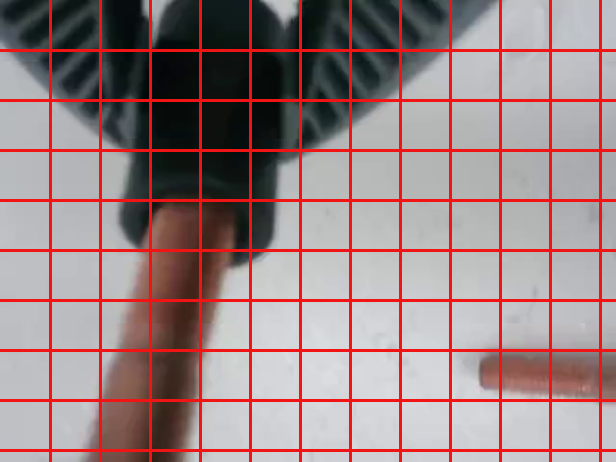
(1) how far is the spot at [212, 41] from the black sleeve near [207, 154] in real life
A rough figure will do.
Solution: ~2 centimetres
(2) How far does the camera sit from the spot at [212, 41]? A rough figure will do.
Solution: ~7 centimetres
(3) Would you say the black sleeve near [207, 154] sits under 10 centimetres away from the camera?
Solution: Yes
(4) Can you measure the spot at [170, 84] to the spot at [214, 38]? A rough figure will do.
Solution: ~1 centimetre
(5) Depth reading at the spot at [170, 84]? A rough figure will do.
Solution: ~6 centimetres
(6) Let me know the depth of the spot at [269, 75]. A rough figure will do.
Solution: ~7 centimetres
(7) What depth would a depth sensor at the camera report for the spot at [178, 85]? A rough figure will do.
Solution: ~6 centimetres
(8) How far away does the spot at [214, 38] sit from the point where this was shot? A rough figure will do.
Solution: ~7 centimetres
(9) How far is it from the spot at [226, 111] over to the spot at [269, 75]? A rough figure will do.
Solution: ~1 centimetre
